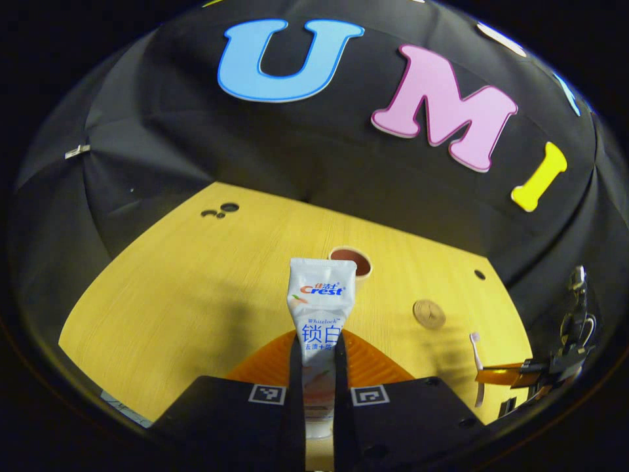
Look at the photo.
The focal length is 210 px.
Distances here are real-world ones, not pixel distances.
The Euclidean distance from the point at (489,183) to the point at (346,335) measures sixty centimetres.
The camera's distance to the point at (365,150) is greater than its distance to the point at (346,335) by thirty-three centimetres.
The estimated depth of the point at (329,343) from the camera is twelve centimetres.
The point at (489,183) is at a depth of forty-one centimetres.
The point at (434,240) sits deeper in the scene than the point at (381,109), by twenty-six centimetres.
